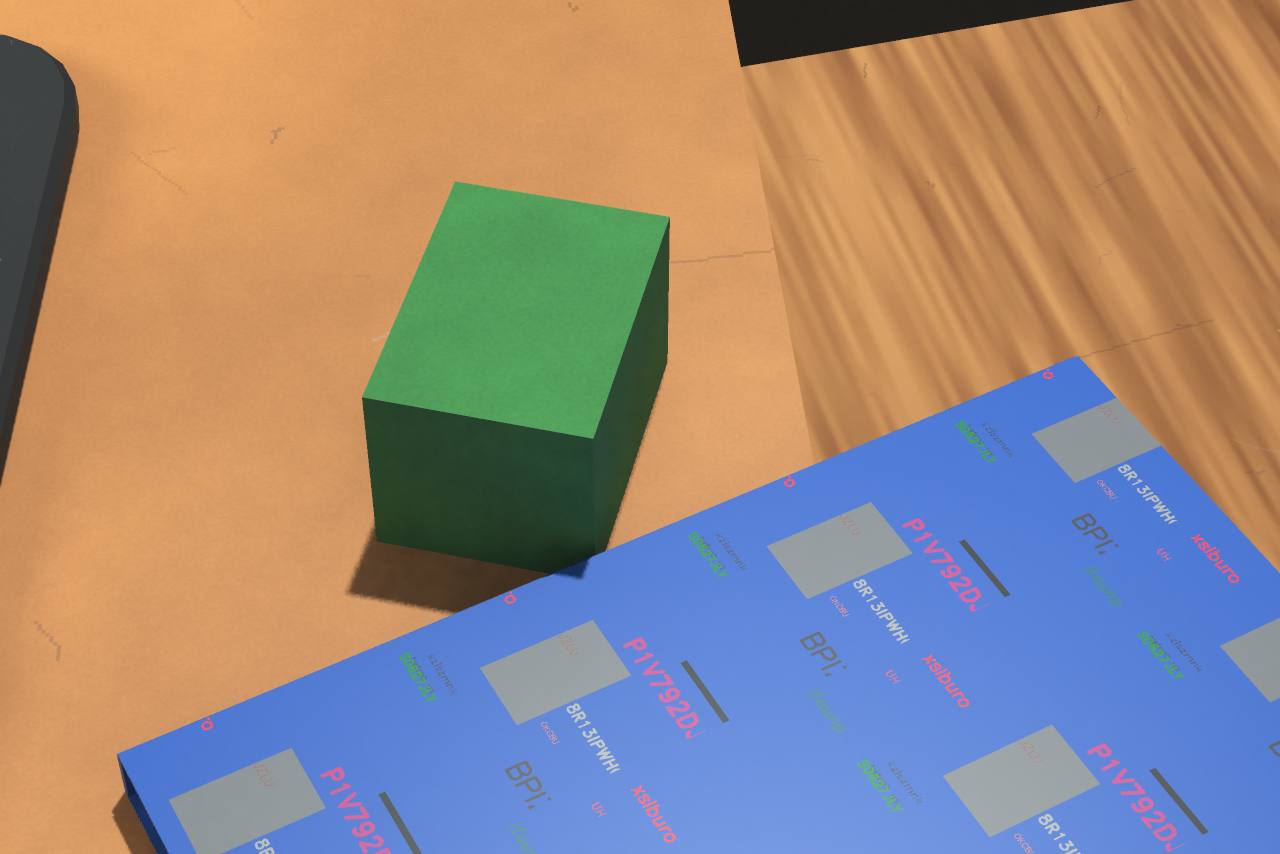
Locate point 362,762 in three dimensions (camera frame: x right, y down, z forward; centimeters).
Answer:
(-4.6, 5.6, 45.1)

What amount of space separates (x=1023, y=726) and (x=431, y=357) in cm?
12.2

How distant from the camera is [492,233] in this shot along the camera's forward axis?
500 millimetres

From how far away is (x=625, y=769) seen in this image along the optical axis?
0.450 meters

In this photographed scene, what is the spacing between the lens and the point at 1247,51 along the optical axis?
59.8 centimetres

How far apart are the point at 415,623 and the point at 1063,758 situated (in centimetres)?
11.8

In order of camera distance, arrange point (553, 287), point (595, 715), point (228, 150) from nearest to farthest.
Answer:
1. point (595, 715)
2. point (553, 287)
3. point (228, 150)

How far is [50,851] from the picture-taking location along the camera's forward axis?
452 millimetres

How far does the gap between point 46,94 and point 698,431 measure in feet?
0.534

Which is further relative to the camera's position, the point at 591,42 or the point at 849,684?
the point at 591,42

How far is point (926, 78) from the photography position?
23.29 inches

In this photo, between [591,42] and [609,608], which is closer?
[609,608]

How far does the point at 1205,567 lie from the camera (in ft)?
1.576

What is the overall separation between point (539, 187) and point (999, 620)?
0.498 feet

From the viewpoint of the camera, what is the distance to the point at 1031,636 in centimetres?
46.9

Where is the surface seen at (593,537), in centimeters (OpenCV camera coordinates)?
(-0.8, 2.0, 48.4)

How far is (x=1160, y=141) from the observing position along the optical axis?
0.578m
